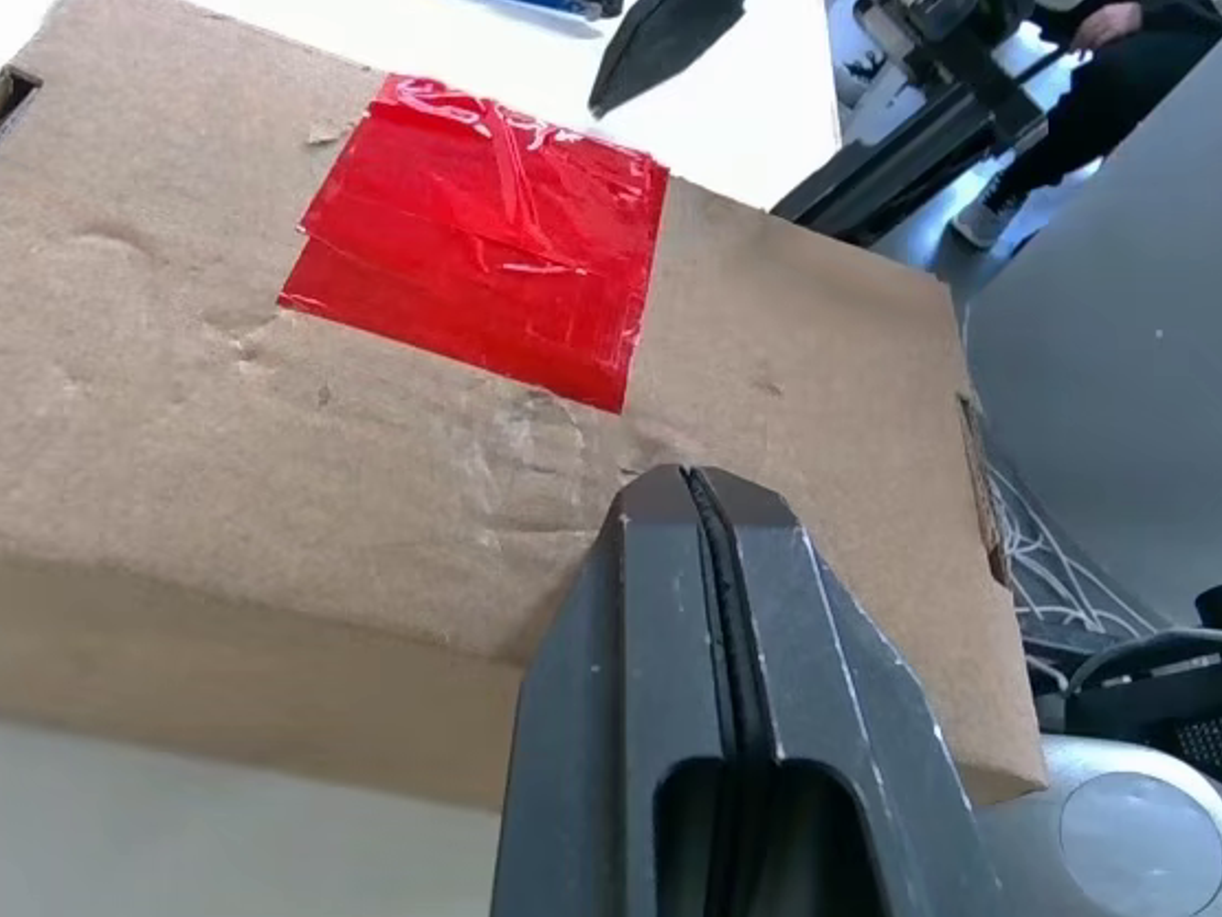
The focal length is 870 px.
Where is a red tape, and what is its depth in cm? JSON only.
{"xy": [482, 236], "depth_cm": 12.4}
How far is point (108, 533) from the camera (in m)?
0.085
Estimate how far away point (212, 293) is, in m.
0.105
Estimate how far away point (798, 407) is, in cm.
12.7
